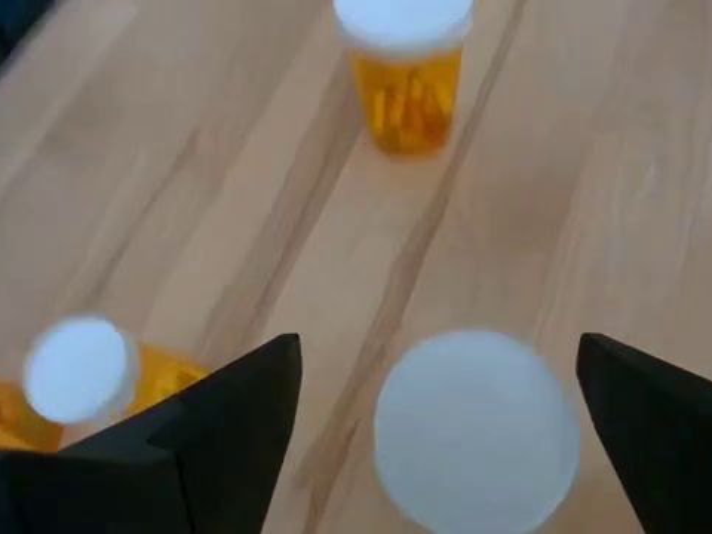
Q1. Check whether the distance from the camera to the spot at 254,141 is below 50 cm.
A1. Yes

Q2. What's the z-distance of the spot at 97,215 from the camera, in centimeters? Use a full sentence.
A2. From where the picture was taken, the spot at 97,215 is about 21.4 cm away.

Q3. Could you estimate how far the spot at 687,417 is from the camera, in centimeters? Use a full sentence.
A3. From where the picture was taken, the spot at 687,417 is about 6.8 cm away.

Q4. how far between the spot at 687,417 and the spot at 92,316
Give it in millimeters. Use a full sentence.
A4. The Euclidean distance from the spot at 687,417 to the spot at 92,316 measures 201 mm.

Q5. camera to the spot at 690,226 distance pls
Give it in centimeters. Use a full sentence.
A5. Relative to the camera, the spot at 690,226 sits at a depth of 17.7 cm.

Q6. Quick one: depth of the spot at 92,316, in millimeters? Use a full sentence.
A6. Measured from the camera, the spot at 92,316 is 198 mm away.

